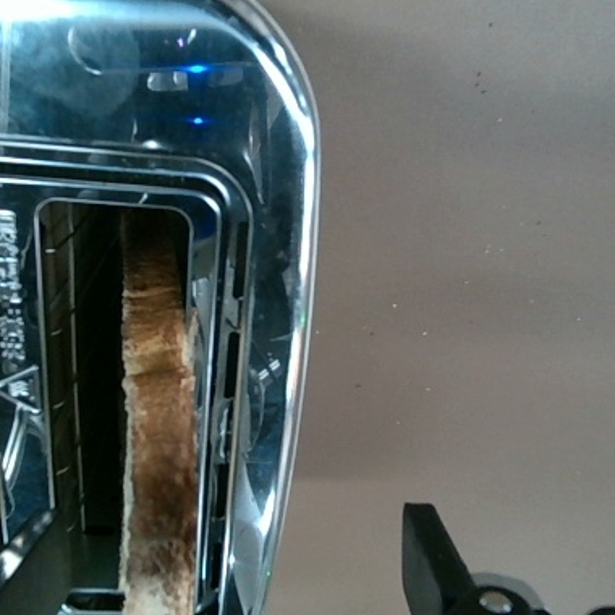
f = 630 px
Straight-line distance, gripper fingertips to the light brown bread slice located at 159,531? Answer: 3.0 cm
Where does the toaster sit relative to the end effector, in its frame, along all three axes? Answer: 4.7 cm left, 10.8 cm up, 2.5 cm back
